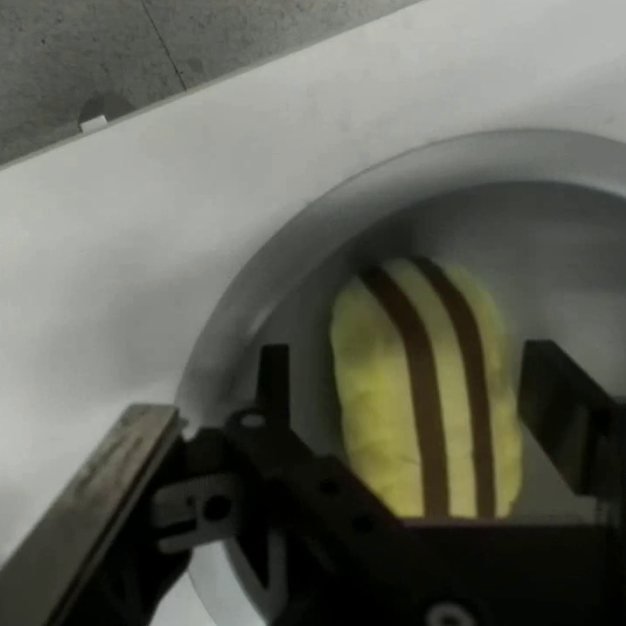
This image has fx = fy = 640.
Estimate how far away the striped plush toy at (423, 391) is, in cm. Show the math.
Real size ≈ 4.2 cm
Edges: (340, 403), (509, 380)
Apparent size = sqrt((509 - 340)^2 + (403 - 380)^2) = 171 px
Distance from the camera = focal length * real size / apparent size = 640 * 4.2 / 171 = 15.7 cm
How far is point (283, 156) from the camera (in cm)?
14.4
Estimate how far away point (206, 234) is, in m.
0.15
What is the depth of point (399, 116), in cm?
14.4
